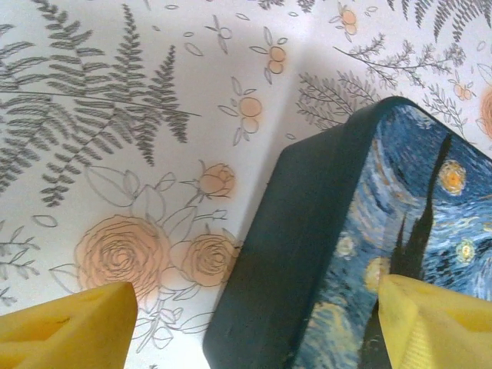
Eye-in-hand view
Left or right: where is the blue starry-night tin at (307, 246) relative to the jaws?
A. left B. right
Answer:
B
